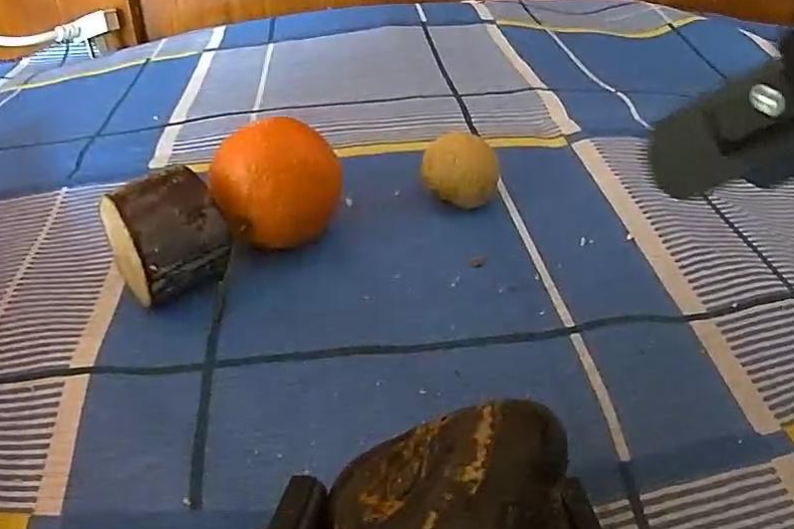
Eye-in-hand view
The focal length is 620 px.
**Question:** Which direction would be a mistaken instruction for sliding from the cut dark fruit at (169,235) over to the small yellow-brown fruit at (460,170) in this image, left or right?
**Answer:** left

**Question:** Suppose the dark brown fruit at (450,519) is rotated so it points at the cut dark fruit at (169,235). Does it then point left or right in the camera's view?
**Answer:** left

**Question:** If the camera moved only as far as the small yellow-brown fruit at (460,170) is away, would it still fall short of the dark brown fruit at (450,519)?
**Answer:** no

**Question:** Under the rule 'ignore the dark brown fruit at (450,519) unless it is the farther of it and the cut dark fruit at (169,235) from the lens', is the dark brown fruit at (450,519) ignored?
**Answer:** yes

